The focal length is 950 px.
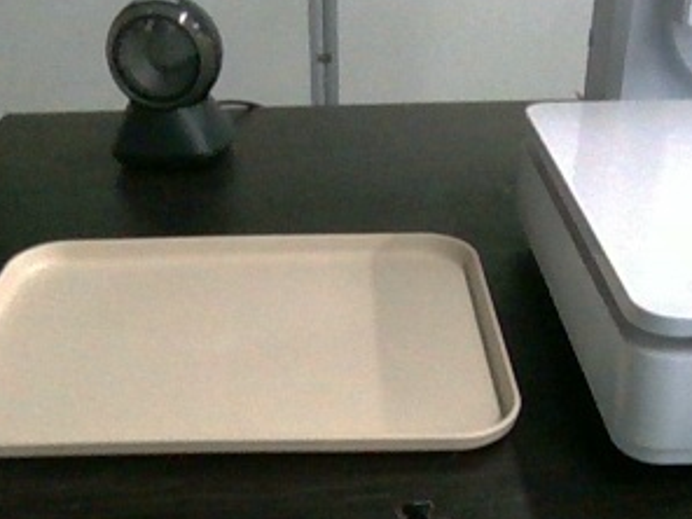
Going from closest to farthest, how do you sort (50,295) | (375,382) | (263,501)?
(263,501)
(375,382)
(50,295)

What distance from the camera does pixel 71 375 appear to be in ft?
1.68

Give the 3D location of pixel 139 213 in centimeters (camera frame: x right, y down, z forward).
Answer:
(-15.3, -3.3, 70.0)

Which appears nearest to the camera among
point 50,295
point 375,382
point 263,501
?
point 263,501

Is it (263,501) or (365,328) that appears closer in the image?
(263,501)

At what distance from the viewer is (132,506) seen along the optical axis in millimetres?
417

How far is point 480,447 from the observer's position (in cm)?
44.4

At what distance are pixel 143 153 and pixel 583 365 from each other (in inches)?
17.53

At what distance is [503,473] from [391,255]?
22.2cm

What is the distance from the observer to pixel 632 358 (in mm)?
394

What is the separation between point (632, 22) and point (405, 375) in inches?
13.28

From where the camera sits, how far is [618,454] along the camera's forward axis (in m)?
0.43

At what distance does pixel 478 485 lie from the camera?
0.42 metres

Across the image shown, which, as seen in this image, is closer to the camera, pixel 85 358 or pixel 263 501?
pixel 263 501

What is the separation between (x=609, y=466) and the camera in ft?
1.40

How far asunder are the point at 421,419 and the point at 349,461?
4.6cm

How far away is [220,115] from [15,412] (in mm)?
392

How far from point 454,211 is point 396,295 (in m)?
0.13

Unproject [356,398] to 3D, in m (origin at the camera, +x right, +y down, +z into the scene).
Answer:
(0.005, 0.072, 0.480)

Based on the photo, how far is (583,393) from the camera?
478 mm

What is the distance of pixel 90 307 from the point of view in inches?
22.69

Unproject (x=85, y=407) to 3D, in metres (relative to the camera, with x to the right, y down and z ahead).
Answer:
(-0.135, 0.077, 0.483)

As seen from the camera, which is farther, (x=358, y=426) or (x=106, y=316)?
(x=106, y=316)
